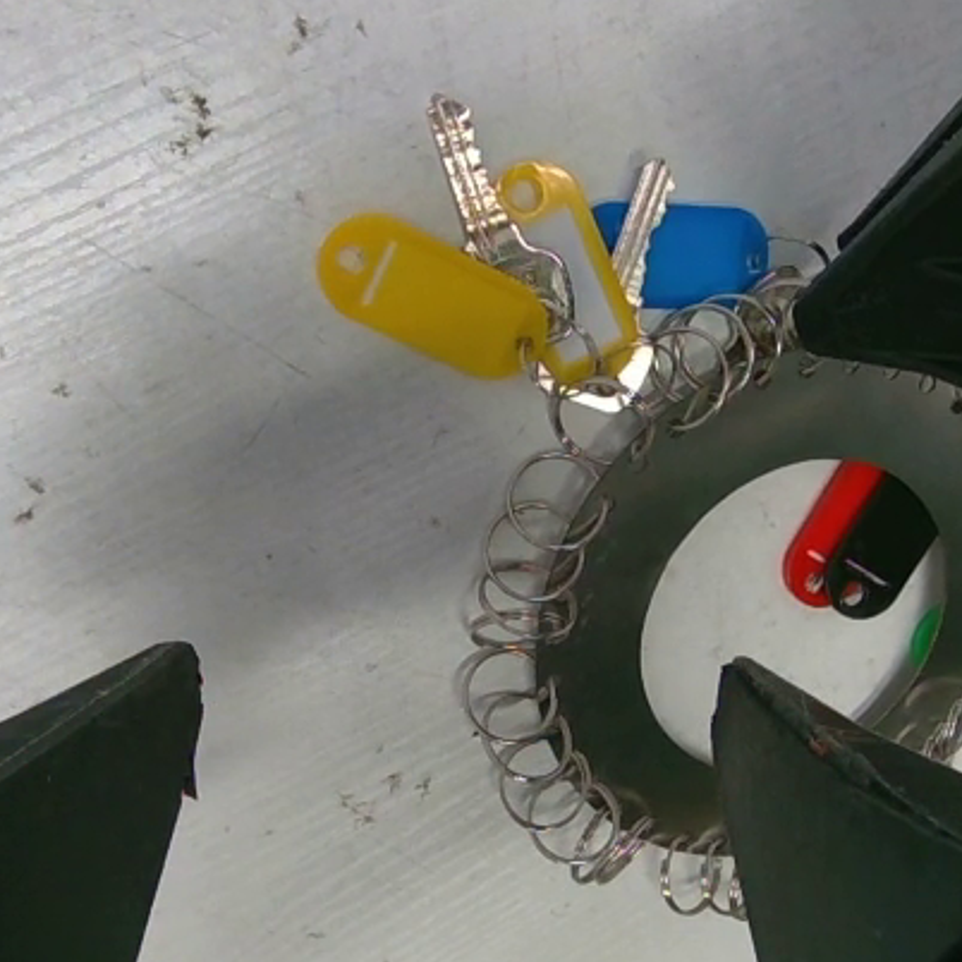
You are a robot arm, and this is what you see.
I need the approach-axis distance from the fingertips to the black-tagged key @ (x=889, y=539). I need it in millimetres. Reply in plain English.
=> To be level with the black-tagged key @ (x=889, y=539), the gripper must still advance 78 millimetres.
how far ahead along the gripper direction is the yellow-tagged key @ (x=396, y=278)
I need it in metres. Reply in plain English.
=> For the fingertips to be even with the yellow-tagged key @ (x=396, y=278), the arm must advance 0.082 metres.
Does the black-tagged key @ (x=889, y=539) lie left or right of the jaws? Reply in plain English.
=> To line up with the black-tagged key @ (x=889, y=539), the gripper must shift right.
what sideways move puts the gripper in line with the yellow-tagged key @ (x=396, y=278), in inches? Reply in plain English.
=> The side offset from the fingertips to the yellow-tagged key @ (x=396, y=278) works out to 0.5 inches to the left.
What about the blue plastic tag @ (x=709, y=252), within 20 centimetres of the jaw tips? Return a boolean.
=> true
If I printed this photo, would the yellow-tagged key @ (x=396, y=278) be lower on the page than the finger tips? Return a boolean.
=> False.
